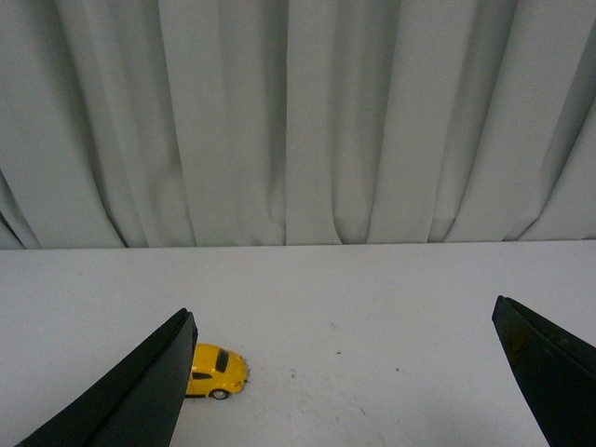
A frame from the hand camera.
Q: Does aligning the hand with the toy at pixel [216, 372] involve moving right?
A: nope
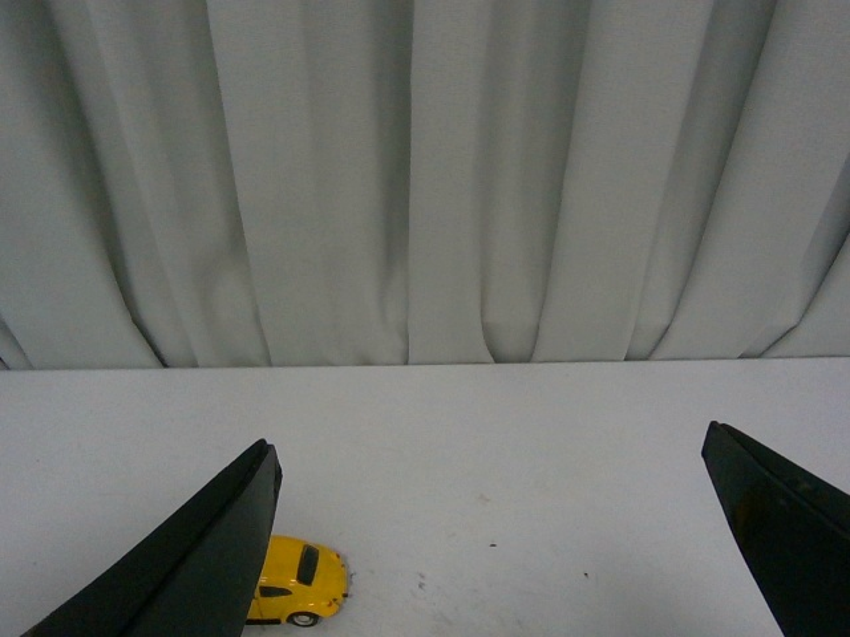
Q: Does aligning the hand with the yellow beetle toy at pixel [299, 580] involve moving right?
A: nope
